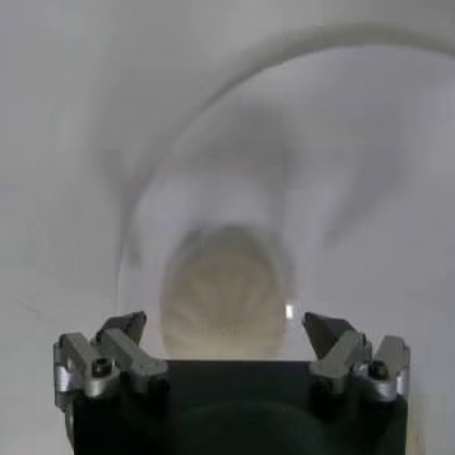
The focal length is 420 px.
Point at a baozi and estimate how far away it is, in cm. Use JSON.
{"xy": [224, 292], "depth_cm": 28.2}
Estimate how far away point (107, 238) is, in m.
0.28
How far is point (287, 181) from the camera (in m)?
0.28
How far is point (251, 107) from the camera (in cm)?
26.5
